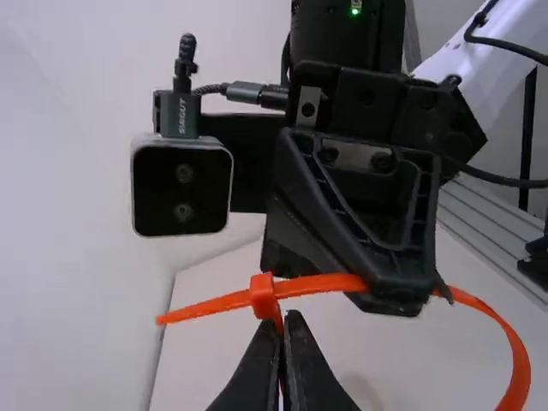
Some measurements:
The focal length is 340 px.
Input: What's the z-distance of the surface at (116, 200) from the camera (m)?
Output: Looks like 0.848 meters.
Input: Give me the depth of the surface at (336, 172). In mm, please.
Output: Approximately 130 millimeters.
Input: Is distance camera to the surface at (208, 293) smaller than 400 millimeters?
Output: no
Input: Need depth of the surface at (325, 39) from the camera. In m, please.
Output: 0.195 meters from the camera.
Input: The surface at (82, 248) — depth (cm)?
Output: 64.3 centimeters or so.
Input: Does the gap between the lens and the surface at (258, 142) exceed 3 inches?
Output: yes
